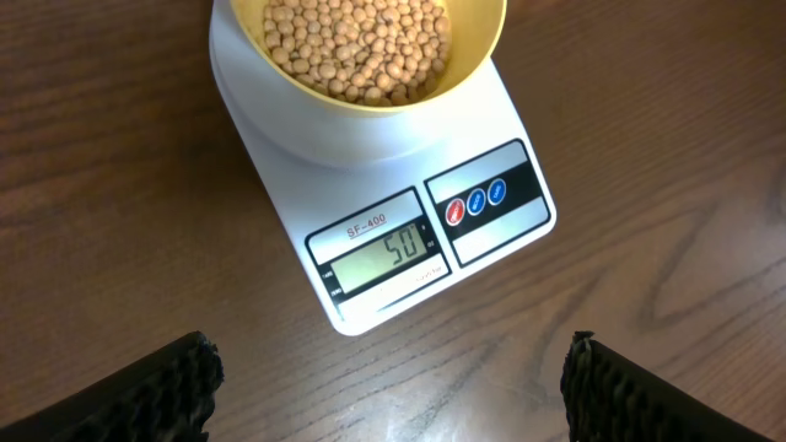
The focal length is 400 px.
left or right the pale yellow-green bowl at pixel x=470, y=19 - right
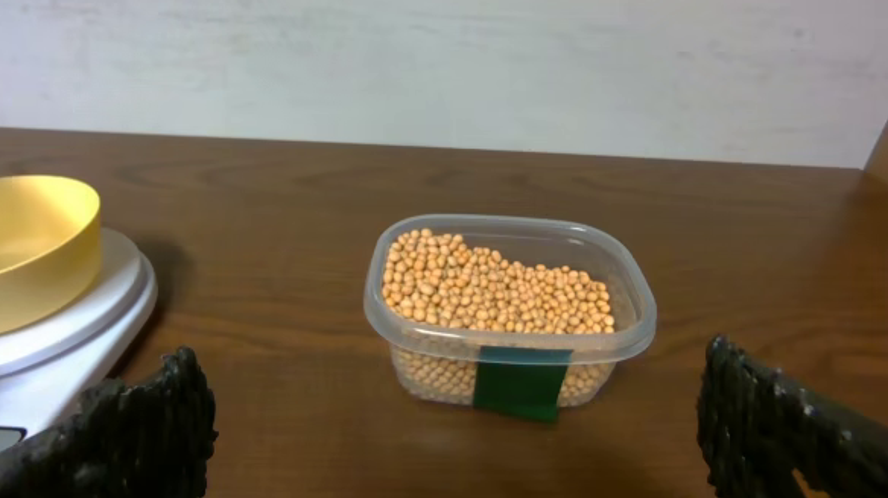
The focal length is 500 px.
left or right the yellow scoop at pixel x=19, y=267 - left
